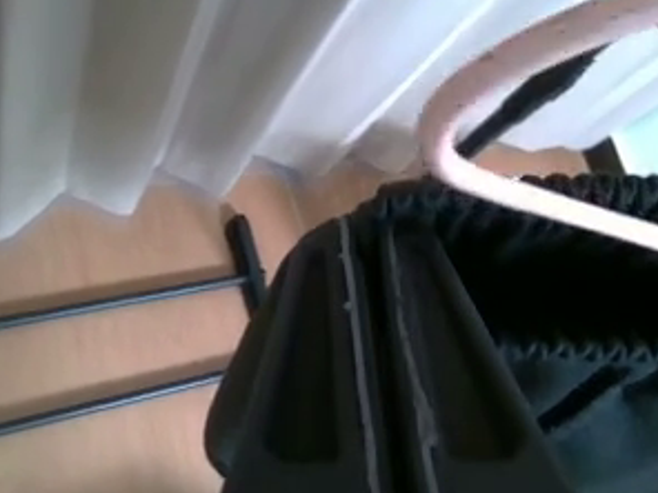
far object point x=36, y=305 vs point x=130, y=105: point x=36, y=305
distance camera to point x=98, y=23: 910 mm
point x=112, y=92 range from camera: 1009 mm
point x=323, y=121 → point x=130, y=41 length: 446 mm
